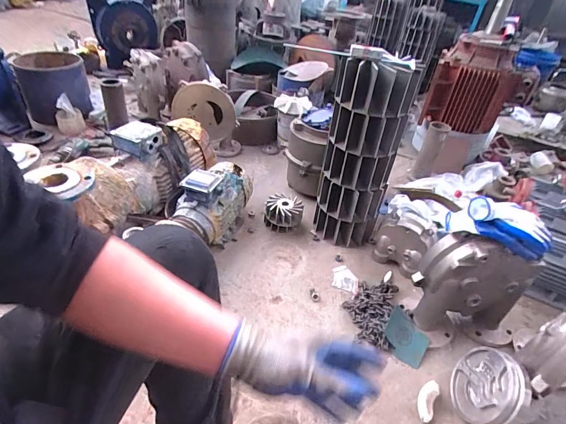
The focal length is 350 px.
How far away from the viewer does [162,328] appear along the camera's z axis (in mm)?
396

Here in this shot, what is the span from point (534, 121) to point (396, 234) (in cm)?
176.8

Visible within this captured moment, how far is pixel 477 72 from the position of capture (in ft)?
5.04

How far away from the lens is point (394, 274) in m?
1.18

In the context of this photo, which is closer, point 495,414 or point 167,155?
point 495,414

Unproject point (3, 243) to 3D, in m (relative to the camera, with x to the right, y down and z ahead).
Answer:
(-0.245, 0.028, 0.304)

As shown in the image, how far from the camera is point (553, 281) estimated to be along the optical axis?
112.9cm

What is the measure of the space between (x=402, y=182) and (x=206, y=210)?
1.01 meters

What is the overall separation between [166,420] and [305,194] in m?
1.00

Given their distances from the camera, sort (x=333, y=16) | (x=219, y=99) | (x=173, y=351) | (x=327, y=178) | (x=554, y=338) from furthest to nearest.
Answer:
(x=333, y=16) → (x=219, y=99) → (x=327, y=178) → (x=554, y=338) → (x=173, y=351)

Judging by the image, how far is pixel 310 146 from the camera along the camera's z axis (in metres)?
1.28

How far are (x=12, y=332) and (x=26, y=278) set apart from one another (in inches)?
5.63

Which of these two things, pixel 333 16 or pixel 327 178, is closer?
pixel 327 178

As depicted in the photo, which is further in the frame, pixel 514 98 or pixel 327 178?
pixel 514 98

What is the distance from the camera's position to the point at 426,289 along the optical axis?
0.97 metres

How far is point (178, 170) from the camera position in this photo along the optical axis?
118.6cm

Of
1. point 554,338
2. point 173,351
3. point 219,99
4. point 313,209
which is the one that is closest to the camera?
point 173,351

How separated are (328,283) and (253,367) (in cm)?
76.6

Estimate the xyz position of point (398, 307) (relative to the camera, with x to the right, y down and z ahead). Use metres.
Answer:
(0.350, 0.288, 1.050)

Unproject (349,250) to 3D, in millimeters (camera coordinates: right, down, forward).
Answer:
(240, 139, 1249)

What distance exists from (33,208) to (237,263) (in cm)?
86.7

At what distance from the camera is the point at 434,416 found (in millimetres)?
851

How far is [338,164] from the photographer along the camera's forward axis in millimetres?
1118
